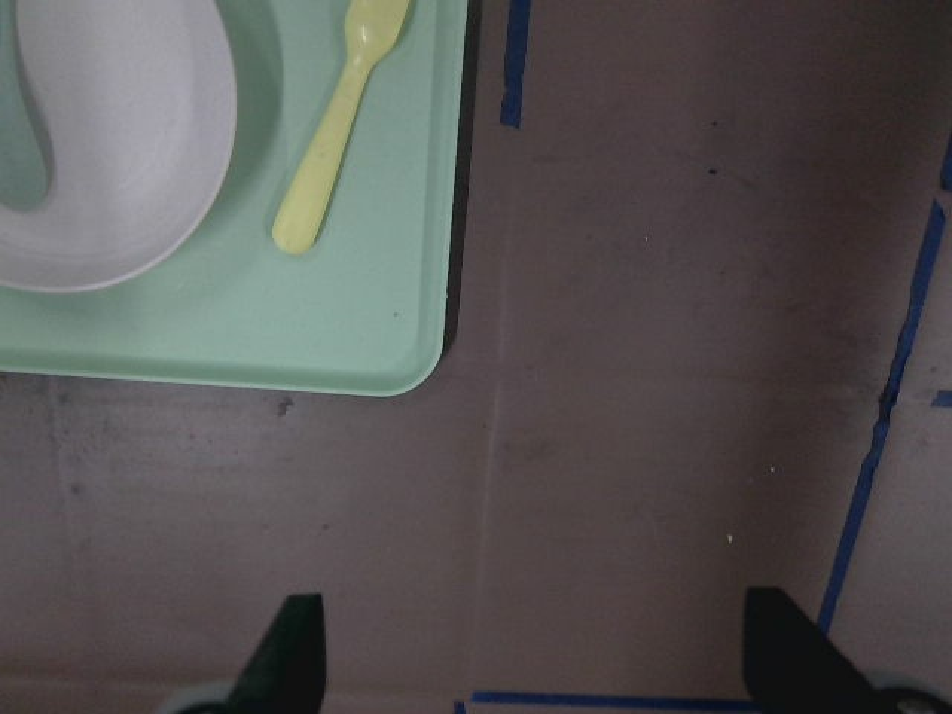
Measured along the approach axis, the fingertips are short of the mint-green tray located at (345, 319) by 8.8 inches.
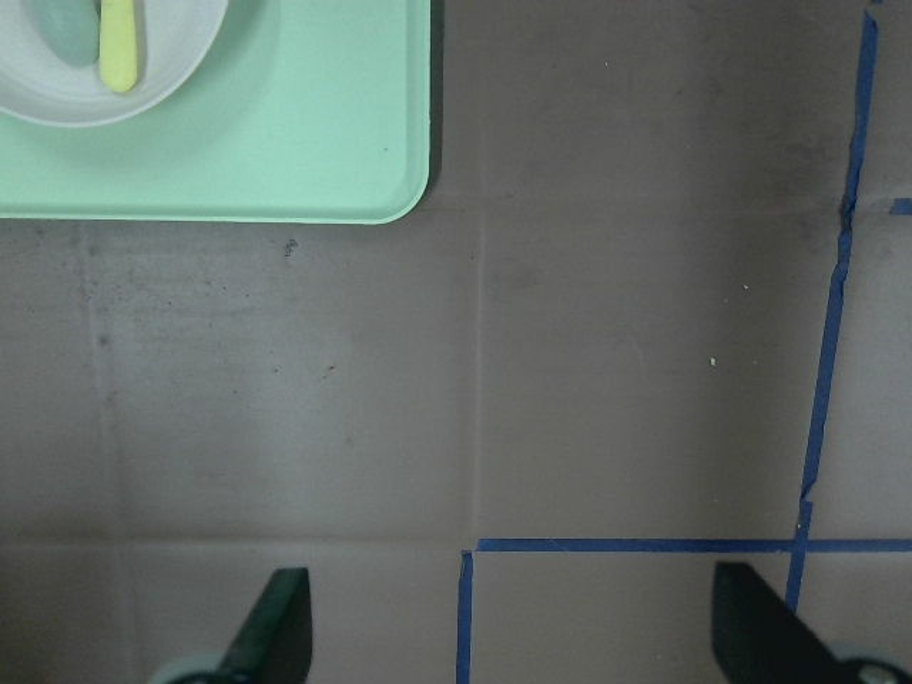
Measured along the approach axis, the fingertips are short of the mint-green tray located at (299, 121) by 10.0 inches.
